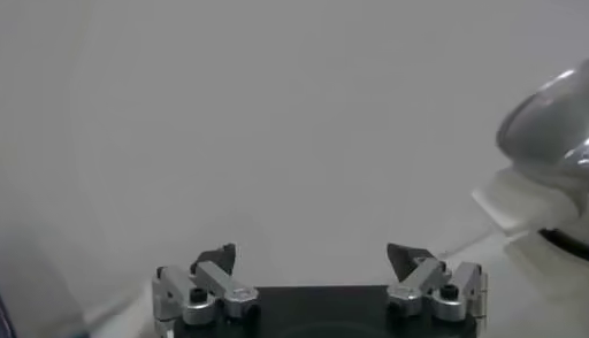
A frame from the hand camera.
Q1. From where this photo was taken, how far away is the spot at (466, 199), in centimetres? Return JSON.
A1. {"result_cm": 59.3}

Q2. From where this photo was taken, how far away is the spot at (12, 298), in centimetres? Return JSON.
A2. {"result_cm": 71.0}

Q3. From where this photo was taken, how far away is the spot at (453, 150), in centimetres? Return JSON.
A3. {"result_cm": 57.9}

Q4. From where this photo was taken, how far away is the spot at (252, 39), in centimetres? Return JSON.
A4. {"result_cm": 57.3}

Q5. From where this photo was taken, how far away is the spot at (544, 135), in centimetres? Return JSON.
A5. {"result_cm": 33.5}

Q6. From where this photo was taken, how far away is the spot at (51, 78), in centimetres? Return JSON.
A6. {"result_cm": 62.0}

